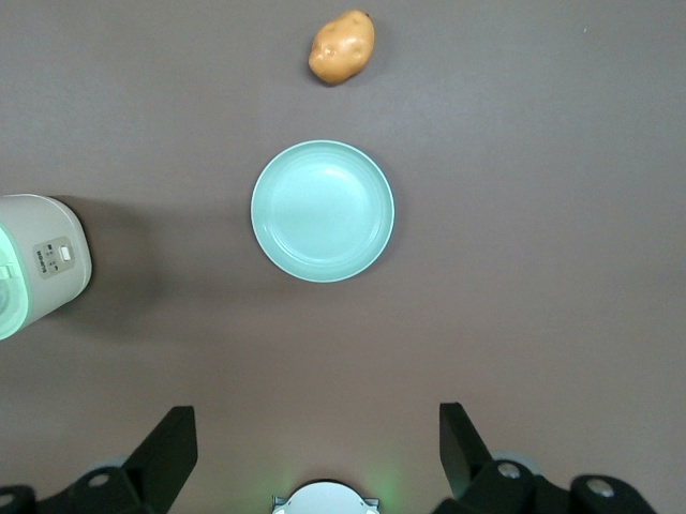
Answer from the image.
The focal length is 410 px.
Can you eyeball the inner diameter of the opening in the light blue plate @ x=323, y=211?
18 centimeters.

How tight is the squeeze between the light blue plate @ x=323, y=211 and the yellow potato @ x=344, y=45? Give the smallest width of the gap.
7 centimeters.

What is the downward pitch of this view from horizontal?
76 deg.

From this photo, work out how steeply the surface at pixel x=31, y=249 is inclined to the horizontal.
86 deg.

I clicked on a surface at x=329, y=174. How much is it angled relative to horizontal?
2 deg.

